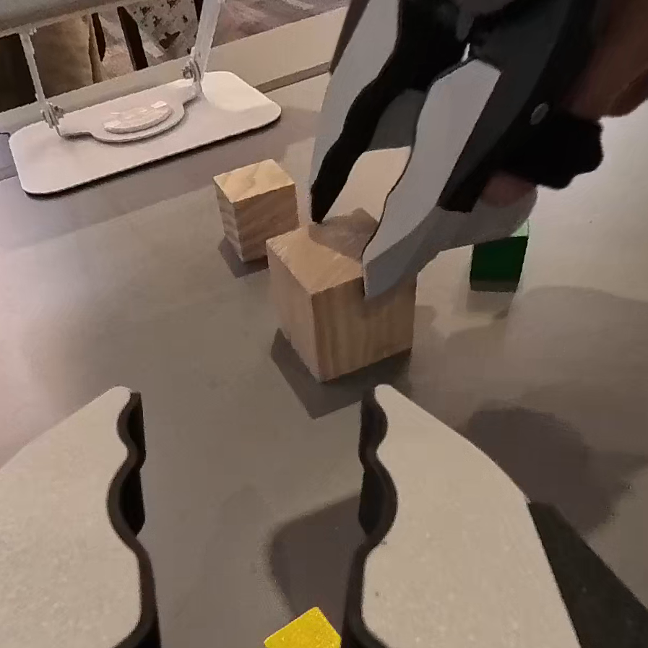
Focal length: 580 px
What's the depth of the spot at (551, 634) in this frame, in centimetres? 6.8
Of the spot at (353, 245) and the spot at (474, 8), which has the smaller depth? spot at (474, 8)
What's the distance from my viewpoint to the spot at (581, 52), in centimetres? 18.9
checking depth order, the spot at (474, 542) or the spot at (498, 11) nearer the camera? spot at (474, 542)
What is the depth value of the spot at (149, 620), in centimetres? 6.4
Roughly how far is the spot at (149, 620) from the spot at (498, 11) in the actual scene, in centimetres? 19.0
